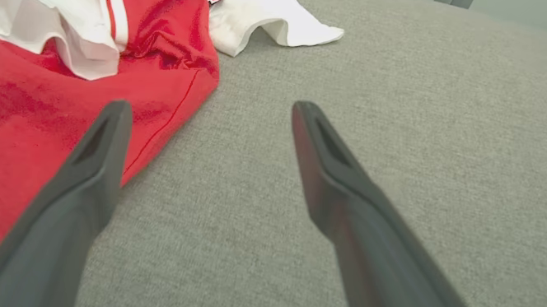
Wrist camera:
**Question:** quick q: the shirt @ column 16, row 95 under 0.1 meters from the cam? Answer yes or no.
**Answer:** no

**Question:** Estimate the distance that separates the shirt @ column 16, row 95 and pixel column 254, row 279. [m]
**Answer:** About 0.155 meters apart.

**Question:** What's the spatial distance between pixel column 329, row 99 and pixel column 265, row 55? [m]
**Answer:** They're about 0.062 meters apart.

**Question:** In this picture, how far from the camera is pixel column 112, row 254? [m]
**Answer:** Roughly 0.193 meters from the viewpoint.

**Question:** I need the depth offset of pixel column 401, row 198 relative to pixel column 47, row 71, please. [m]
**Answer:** 0.047 meters more distance.

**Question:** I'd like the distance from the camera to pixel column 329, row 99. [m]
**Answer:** Approximately 0.291 meters.

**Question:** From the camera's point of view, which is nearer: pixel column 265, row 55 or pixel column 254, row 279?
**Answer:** Pixel column 254, row 279 is nearer.

